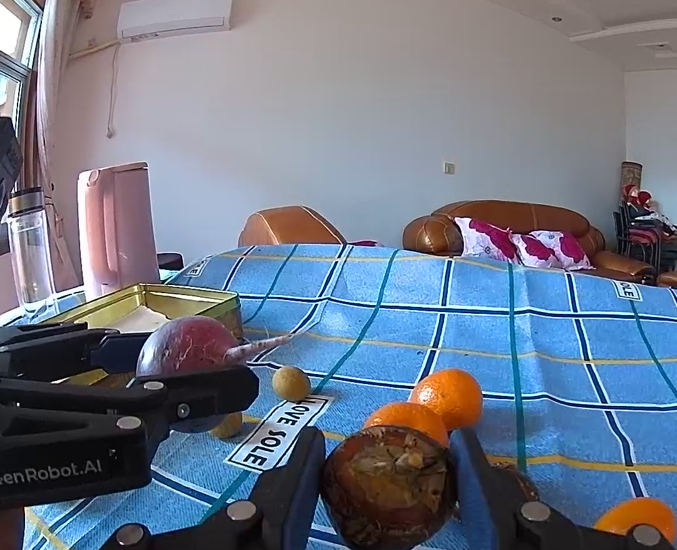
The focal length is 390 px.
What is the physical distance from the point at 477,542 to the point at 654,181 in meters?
4.75

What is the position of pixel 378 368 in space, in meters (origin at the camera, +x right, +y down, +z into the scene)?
(0.035, 0.082, 0.329)

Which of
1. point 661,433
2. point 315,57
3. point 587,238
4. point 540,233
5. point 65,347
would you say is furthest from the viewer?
point 587,238

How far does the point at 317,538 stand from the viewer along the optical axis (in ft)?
0.49

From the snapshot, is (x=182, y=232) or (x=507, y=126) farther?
(x=507, y=126)

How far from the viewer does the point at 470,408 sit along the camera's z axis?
21.2cm

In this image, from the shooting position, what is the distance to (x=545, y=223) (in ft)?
9.58

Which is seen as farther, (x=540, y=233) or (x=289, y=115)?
(x=540, y=233)

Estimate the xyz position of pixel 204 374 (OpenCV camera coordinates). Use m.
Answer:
(-0.050, 0.035, 0.132)

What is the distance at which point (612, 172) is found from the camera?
3.47m

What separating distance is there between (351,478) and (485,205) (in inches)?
120.86

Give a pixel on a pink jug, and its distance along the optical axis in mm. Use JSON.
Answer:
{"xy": [121, 227], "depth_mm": 513}

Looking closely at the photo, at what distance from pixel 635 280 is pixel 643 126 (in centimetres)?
218.4

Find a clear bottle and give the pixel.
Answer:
[30,249]

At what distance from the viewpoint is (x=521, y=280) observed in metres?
0.42

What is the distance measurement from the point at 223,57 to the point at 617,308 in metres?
2.74

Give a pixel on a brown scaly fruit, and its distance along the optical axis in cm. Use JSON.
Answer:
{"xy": [390, 493], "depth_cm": 8.9}

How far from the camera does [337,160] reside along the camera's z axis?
2.69m

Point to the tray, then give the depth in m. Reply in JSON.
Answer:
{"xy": [180, 302], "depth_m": 0.448}

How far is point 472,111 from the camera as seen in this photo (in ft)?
9.47

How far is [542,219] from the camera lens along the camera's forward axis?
2933 millimetres
